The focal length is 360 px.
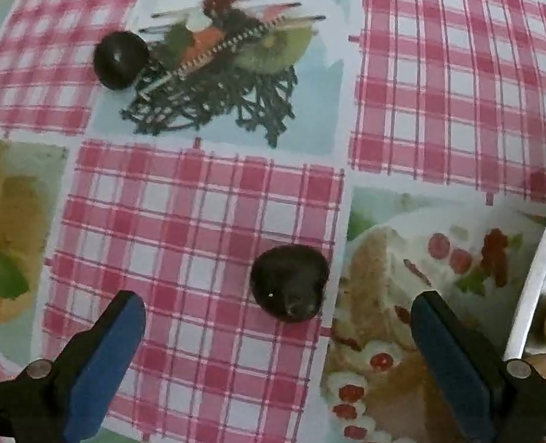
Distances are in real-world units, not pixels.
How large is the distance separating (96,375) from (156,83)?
0.432 feet

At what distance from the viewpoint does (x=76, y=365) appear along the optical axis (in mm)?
71

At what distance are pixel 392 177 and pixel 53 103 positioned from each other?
175mm

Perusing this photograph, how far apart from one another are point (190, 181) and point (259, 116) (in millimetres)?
40

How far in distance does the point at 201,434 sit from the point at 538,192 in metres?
0.176

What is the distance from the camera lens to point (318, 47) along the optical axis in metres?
0.147

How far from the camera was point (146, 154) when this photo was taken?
0.150 m

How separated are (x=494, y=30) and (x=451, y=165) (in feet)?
0.275

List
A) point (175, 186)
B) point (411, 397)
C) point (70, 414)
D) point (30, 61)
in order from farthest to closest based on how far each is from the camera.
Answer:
point (30, 61), point (175, 186), point (411, 397), point (70, 414)

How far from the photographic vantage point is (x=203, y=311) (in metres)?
0.137

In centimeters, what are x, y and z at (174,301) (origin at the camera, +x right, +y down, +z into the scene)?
(-3.9, 3.3, 13.8)

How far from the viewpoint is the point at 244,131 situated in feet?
0.478

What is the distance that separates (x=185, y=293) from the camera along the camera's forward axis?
13.8 cm

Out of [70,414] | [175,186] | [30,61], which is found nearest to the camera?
[70,414]

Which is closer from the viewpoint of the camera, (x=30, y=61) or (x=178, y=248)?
(x=178, y=248)

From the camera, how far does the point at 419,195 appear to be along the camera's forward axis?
133 millimetres

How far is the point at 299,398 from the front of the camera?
0.127 metres

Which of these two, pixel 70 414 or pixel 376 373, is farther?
pixel 376 373

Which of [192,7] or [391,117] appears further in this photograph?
[192,7]

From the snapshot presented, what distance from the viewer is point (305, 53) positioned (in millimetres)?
148

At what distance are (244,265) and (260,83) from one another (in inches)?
3.06

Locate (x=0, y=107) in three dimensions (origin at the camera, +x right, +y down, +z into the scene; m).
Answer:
(-0.171, -0.067, 0.168)

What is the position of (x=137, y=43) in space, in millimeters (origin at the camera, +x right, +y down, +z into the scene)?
(-62, -80, 141)
